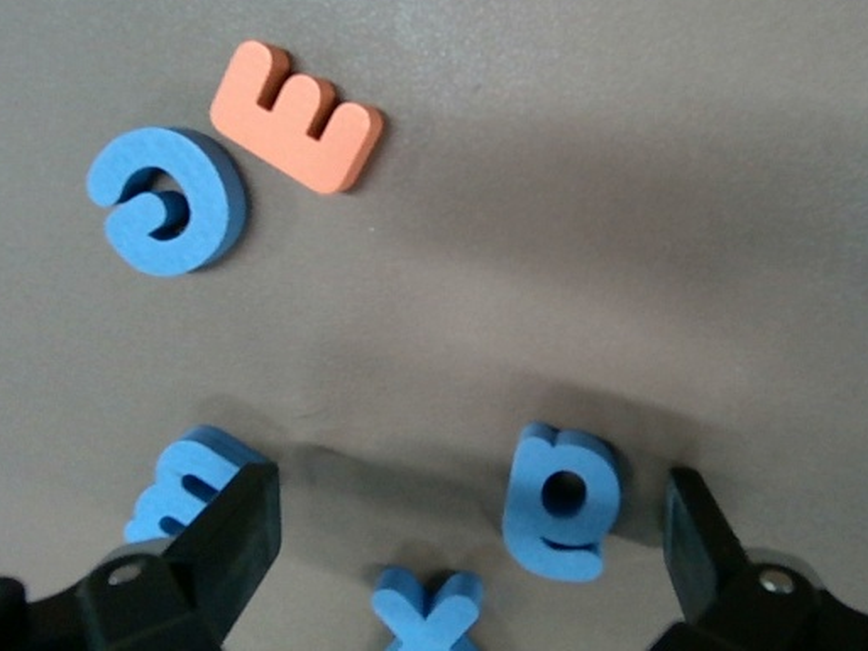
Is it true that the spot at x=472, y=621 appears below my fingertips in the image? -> yes
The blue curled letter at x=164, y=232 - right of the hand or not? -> no
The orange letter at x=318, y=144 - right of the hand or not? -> no
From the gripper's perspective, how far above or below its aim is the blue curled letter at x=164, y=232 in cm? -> 6.8 cm up
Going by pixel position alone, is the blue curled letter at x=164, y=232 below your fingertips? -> no
